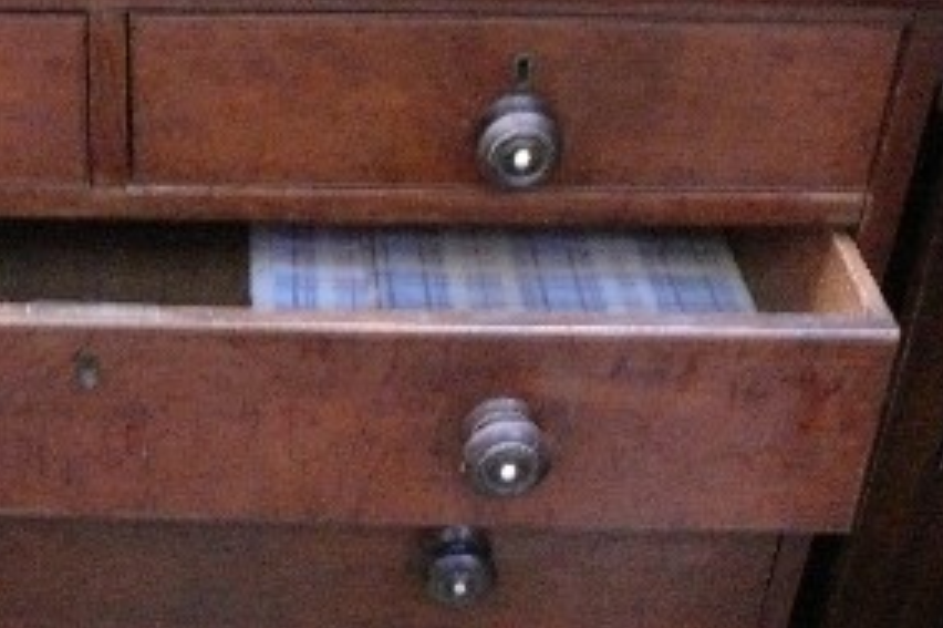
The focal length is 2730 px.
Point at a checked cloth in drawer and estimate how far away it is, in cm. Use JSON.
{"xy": [493, 274], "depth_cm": 175.6}
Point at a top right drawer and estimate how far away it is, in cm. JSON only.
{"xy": [516, 101], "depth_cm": 161.9}
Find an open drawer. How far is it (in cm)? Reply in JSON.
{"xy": [94, 383], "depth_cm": 162.3}
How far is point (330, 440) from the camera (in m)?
1.632
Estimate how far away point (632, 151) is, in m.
1.639
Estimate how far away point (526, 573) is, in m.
1.755
